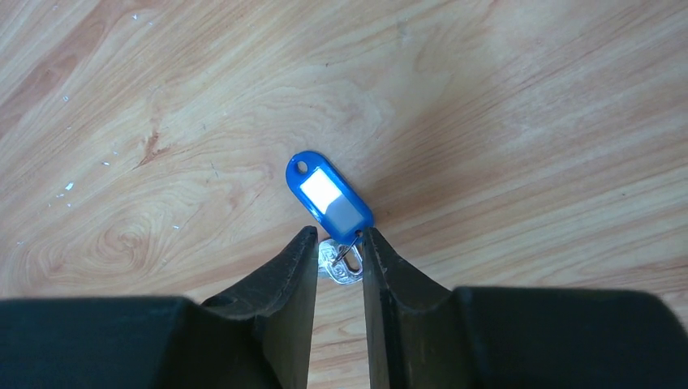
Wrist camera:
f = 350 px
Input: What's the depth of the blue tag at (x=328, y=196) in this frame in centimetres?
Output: around 15.3 centimetres
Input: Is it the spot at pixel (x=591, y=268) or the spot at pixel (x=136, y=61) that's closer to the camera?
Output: the spot at pixel (x=591, y=268)
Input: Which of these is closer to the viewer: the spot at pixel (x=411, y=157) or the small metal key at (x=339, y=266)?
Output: the spot at pixel (x=411, y=157)
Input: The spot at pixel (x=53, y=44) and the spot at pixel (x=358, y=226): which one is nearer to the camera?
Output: the spot at pixel (x=358, y=226)
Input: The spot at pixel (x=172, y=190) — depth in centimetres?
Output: around 18.4 centimetres
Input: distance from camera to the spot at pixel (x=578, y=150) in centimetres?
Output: around 12.2 centimetres
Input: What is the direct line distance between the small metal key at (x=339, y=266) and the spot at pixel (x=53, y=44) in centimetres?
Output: around 18.7 centimetres
